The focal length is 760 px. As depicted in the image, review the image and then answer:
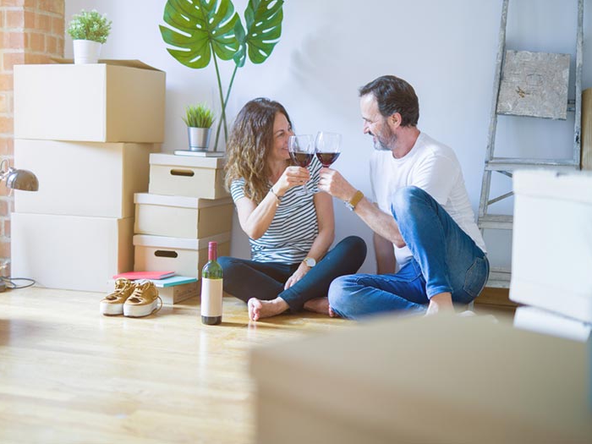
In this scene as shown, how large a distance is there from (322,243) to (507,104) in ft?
3.35

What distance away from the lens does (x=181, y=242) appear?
3.53 metres

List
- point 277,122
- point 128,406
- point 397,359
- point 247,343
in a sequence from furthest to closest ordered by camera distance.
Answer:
point 277,122 → point 247,343 → point 128,406 → point 397,359

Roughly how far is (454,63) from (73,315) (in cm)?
206

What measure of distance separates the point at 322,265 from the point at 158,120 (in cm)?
129

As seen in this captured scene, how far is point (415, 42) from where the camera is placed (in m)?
3.63

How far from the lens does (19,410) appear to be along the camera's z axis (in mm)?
1979

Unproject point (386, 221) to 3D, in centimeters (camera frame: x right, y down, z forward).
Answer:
(35, 0, 298)

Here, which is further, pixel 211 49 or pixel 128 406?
pixel 211 49

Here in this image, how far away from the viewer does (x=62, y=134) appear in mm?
3567

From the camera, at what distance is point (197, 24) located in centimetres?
367

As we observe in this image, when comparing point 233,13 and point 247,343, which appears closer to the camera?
point 247,343

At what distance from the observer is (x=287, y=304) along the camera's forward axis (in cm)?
317

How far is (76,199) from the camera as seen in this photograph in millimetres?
3604

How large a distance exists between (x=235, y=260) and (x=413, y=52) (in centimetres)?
132

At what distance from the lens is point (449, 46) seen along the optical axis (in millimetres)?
3589

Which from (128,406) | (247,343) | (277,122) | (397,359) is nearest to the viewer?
(397,359)

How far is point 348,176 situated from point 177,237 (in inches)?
35.4

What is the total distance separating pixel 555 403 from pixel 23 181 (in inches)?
120

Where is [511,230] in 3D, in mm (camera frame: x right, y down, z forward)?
(976, 38, 3468)

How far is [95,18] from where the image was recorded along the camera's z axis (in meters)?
3.65

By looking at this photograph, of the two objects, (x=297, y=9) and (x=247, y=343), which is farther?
(x=297, y=9)

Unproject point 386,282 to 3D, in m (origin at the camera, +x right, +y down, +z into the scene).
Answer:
(0.36, 0.24, 3.05)
